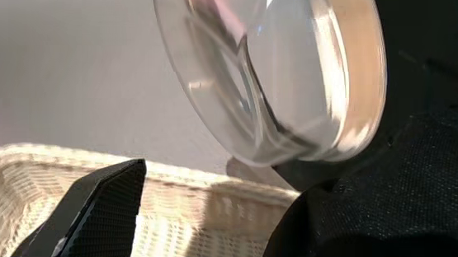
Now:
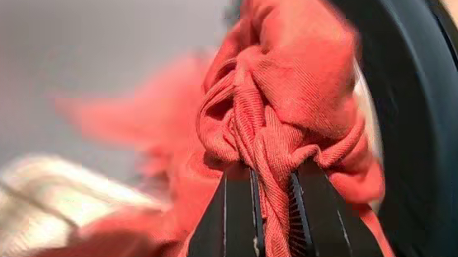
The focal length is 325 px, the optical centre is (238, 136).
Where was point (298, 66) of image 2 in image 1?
out of view
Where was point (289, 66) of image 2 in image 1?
out of view
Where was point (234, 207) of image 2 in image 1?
on the gripper
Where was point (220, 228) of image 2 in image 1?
on the gripper
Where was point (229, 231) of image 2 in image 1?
on the gripper
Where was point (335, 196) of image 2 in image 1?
on the gripper
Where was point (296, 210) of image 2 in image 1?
on the gripper
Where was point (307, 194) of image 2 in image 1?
on the gripper
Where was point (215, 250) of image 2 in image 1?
on the gripper
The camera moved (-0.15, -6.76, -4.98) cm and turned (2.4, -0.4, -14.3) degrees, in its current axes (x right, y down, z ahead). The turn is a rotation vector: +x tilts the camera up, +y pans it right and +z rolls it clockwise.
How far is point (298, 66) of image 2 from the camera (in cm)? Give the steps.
Match in image 1: out of view, so can't triangulate
Estimated depth ≈ 10.6 cm
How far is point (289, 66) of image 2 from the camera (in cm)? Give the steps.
Match in image 1: out of view, so can't triangulate
Estimated depth ≈ 10.6 cm
